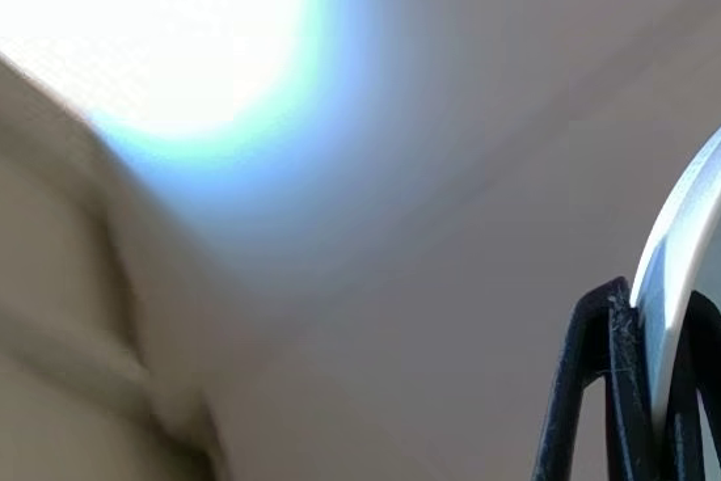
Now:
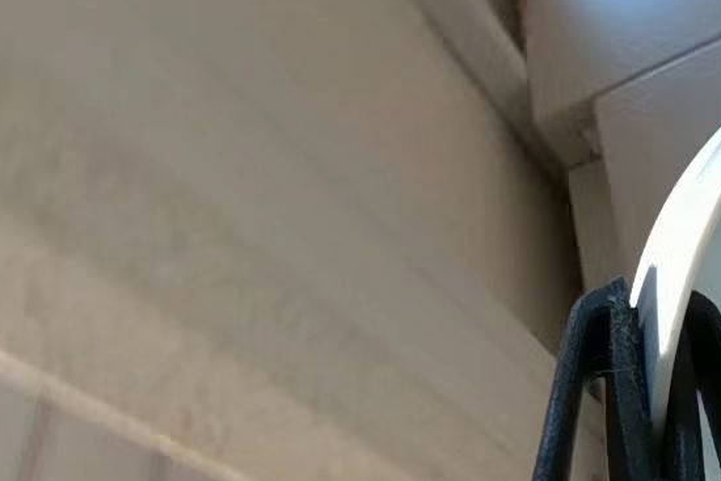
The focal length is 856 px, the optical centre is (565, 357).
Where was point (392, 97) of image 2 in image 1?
out of view
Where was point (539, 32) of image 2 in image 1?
[147, 314]
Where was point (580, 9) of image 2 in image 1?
[181, 286]
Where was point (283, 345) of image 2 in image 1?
out of view
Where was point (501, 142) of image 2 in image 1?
[120, 443]
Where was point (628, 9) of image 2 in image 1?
[223, 281]
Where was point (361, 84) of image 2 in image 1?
out of view
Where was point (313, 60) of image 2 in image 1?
out of view
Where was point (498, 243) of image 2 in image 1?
out of view
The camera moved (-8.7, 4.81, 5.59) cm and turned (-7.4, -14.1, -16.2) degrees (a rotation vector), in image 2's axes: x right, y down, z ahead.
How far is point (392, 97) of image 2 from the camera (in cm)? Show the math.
Same point in image 1: out of view, so can't triangulate
Estimated depth ≈ 36.4 cm
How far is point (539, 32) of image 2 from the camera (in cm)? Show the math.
Same point in image 1: (147, 314)
Lens distortion: small
With the camera's turn undone = (147, 314) rotated by (7.4, 14.1, 16.2) degrees = (417, 130)
Parallax in x = 417 − 539 = -122 px
Pixels from centre = 417 − 565 = -148 px
Depth = (focal length × move right − pixels from centre × move ahead) ÷ parallax = (856 × (-8.7) − (-148) × 5.59) ÷ (-122) = (-7447.2 − (-827.32)) ÷ (-122) = -6619.88 ÷ (-122) = 54.3 cm
